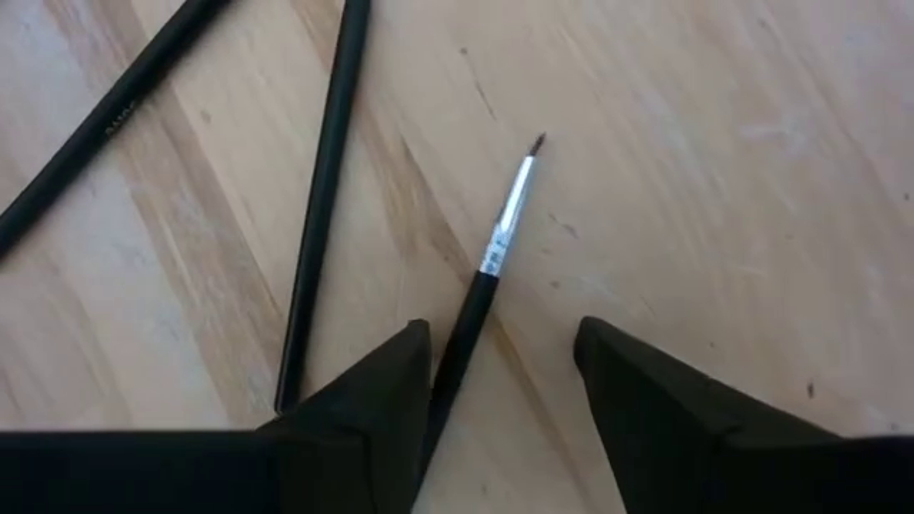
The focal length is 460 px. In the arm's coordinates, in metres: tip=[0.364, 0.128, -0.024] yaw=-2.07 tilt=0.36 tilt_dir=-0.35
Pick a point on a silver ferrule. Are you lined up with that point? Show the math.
Silver ferrule: pixel (509, 219)
Going straight down, the gripper lands at: (503, 337)
Error right in the image ≈ 0.000 m
Error up in the image ≈ 0.026 m
Image right, in the arm's axes = (cos(yaw), sin(yaw)) = (cos(-2.07), sin(-2.07)) = (-0.479, -0.878)
Image up, in the arm's axes = (-sin(yaw), cos(yaw)) = (0.878, -0.479)
Move = error right × image right + error up × image up = 0.000 × (-0.479, -0.878) + 0.026 × (0.878, -0.479) = (0.023, -0.012) m
New position = tip + move = (0.364, 0.128) + (0.023, -0.012) = (0.387, 0.116) m
Distance to move = √(0.023² + (-0.012)²) = 0.026 m
Lined up (within 0.02 m)? 0.026 ≥ 0.02, so no
